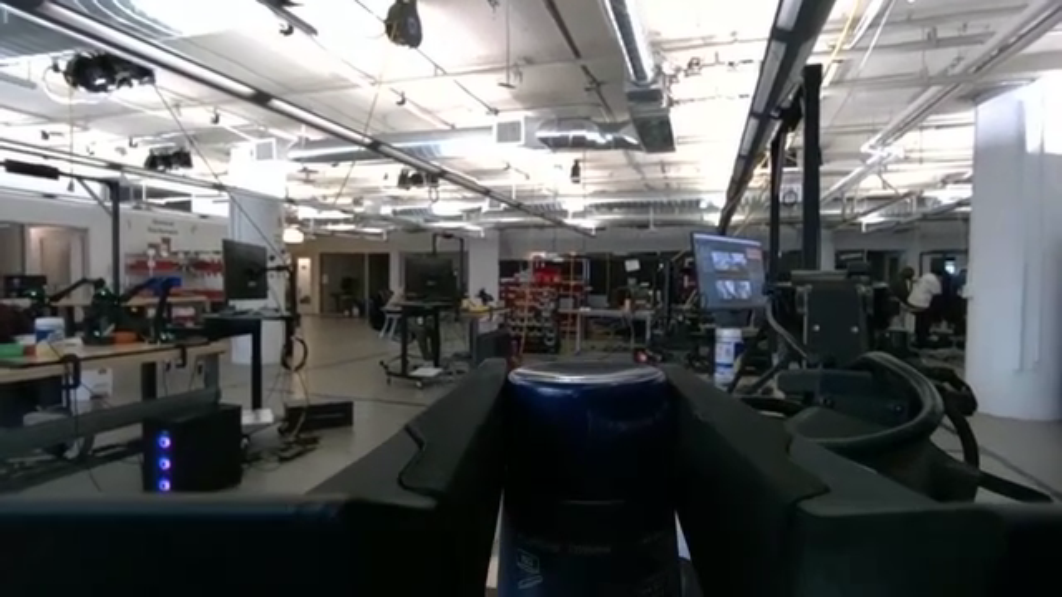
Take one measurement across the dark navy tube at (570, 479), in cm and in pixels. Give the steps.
Real span ≈ 2.7 cm
Edges: (506, 479), (671, 479)
Span in pixels = 671 - 506 = 165 px
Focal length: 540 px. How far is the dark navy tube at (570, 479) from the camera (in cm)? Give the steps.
Depth = focal length · real span / span in pixels = 540 · 2.7 / 165 = 8.8 cm
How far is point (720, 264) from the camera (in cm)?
249.9
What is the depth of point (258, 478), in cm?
350.9
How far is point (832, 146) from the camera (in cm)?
512.2
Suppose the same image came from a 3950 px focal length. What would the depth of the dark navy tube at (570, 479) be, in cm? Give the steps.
Depth = focal length · real span / span in pixels = 3950 · 2.7 / 165 = 64.6 cm
